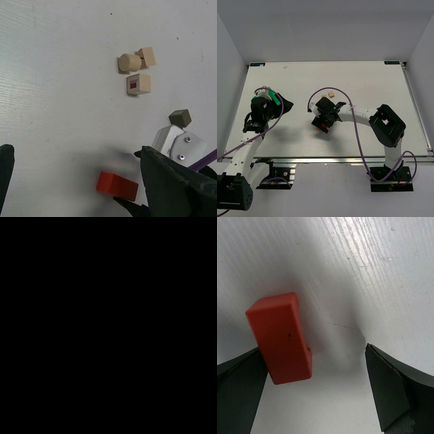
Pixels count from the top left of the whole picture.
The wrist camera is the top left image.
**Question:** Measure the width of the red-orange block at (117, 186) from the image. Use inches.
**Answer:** Close to 1.2 inches.

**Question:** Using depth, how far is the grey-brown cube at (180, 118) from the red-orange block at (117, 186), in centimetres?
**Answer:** They're about 21.1 centimetres apart.

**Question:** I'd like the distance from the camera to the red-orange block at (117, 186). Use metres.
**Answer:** 0.341 metres or so.

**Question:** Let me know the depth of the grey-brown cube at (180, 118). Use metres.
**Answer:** Maybe 0.455 metres.

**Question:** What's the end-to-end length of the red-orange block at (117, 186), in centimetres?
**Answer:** Roughly 6.4 centimetres at its longest.

